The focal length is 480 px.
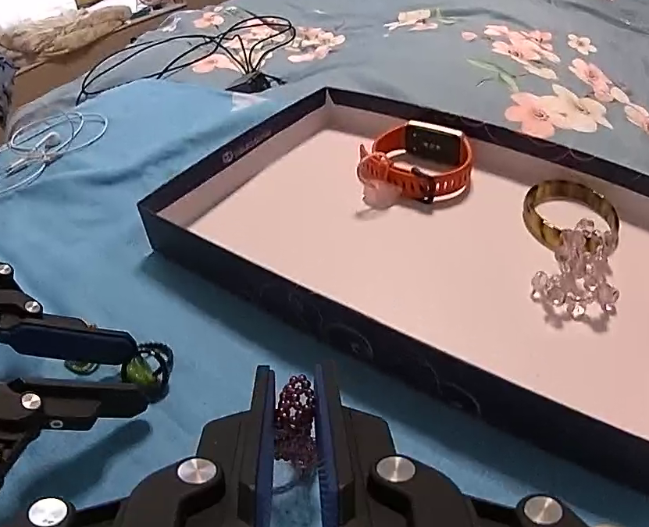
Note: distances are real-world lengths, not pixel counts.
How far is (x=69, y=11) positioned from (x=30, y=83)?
52.5cm

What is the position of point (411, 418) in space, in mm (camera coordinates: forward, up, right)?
(181, -61, 35)

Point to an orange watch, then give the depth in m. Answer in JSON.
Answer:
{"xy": [418, 171], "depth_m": 0.273}

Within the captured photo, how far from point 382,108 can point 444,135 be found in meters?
0.060

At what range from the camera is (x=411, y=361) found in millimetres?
179

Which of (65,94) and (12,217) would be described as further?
(65,94)

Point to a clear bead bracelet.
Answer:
(572,282)

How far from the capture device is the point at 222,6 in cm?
116.6

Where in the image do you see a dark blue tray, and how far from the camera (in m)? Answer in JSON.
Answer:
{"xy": [411, 369], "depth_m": 0.183}

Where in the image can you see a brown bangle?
(569, 209)

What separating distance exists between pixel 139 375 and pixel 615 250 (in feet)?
0.851

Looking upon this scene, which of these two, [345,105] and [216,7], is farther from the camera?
[216,7]

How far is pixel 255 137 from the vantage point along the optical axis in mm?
314

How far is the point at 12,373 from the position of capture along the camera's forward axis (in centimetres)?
20.2

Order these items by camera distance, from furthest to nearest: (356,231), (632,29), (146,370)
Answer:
(632,29)
(356,231)
(146,370)

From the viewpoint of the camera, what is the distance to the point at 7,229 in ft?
0.984

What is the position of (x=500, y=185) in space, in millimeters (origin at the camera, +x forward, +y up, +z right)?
(295, 50, 114)

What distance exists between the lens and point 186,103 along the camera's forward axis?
1.417 ft

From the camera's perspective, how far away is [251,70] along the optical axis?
80.0 cm

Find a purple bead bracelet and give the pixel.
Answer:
(295, 416)

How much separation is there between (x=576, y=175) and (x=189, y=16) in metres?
1.096

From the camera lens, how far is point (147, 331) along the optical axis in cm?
22.3
